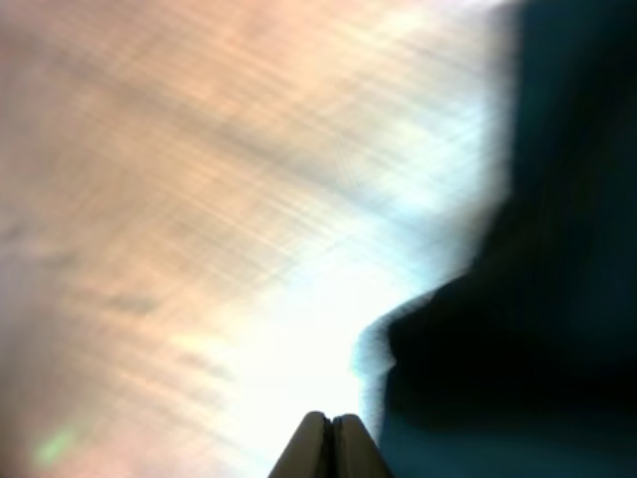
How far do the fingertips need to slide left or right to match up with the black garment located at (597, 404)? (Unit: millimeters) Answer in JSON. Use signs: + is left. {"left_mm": -86}
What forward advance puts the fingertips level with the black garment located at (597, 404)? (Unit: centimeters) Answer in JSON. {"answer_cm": 4.9}
